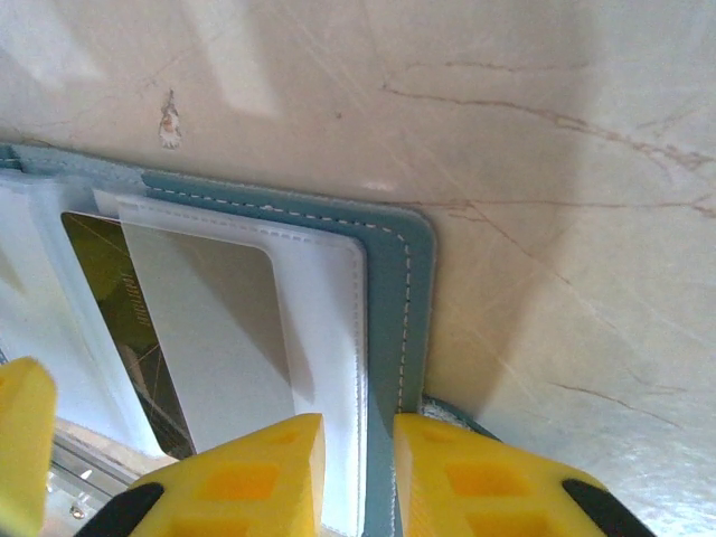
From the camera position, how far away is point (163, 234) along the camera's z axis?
0.088 m

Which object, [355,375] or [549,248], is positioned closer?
[549,248]

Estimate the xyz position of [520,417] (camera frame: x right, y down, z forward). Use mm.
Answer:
(31, 28, 82)

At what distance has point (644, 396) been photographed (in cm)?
6.9

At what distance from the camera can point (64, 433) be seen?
8.46 inches

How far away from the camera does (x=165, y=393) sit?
0.389 feet

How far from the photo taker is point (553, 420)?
0.079 m

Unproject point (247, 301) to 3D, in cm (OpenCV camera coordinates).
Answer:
(-2.1, 0.6, 8.8)

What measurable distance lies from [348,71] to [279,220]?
0.028 metres

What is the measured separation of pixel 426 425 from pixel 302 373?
0.090 feet

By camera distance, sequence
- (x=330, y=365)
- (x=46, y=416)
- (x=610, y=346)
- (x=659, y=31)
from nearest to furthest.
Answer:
1. (x=659, y=31)
2. (x=610, y=346)
3. (x=330, y=365)
4. (x=46, y=416)

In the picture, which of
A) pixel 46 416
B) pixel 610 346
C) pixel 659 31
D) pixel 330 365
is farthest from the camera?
pixel 46 416

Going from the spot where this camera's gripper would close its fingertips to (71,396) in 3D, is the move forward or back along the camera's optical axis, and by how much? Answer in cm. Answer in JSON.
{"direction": "forward", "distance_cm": 5.3}

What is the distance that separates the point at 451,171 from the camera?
6.3cm

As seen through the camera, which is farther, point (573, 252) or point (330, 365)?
point (330, 365)

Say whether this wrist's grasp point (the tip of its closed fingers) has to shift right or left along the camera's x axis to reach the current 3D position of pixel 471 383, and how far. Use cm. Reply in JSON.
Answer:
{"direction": "right", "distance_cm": 2.1}

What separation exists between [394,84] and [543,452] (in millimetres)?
72

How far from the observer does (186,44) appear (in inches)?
2.81

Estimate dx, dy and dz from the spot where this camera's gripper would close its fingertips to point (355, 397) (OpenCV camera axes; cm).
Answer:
(-0.1, -0.9, -0.3)

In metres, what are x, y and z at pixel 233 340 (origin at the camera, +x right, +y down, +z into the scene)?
(-0.026, 0.015, 0.095)

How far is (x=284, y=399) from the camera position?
9.9 cm

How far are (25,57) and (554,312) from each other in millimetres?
112

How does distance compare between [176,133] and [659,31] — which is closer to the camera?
[659,31]

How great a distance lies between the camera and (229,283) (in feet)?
0.286

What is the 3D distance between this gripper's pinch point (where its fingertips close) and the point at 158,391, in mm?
61

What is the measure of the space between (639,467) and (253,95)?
0.092 metres

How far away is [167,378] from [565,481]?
95mm
